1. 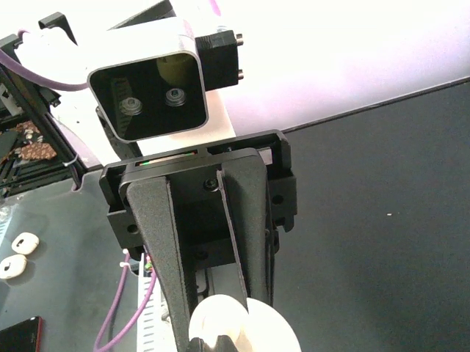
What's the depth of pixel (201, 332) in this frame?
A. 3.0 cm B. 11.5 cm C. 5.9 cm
B
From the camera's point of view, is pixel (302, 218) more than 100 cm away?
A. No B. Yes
A
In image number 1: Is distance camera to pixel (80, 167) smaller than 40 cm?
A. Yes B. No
B
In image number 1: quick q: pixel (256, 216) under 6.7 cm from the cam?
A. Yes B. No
B
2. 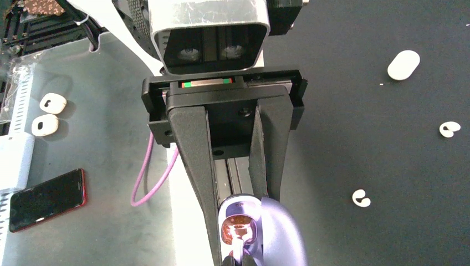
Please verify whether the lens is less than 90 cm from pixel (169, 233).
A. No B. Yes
B
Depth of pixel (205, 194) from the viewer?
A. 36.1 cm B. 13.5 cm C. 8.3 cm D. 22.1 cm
B
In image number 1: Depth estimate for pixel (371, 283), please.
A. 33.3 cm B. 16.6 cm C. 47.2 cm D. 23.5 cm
C
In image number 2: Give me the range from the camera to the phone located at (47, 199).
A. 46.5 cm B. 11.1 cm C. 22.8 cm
A
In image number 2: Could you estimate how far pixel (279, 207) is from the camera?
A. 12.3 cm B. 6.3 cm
A
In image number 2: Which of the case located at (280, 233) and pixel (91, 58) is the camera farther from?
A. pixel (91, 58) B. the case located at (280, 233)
A
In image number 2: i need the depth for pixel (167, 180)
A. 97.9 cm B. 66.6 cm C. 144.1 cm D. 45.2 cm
D
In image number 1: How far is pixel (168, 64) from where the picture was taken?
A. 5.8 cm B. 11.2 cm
B
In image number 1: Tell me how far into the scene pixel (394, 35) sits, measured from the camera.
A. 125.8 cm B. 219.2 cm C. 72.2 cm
C
